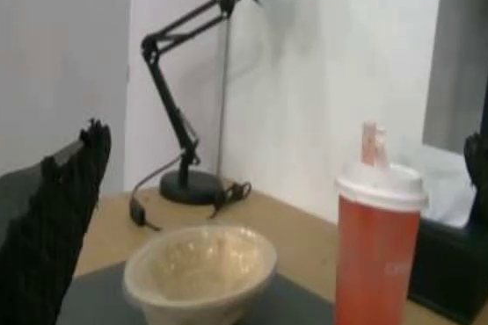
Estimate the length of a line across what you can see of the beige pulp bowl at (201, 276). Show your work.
True size ≈ 13.6 cm
Endpoints: (165, 232), (236, 320)
Size in the image = √((236 − 165)² + (320 − 232)²) = 113 px
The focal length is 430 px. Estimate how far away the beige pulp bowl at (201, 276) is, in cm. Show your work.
Distance = focal length × true size ÷ size in the image = 430 × 13.6 ÷ 113 = 51.8 cm
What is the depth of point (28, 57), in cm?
113.4
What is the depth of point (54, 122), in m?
1.208
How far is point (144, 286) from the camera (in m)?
0.480
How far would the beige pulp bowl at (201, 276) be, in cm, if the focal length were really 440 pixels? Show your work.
Distance = focal length × true size ÷ size in the image = 440 × 13.6 ÷ 113 = 53.0 cm
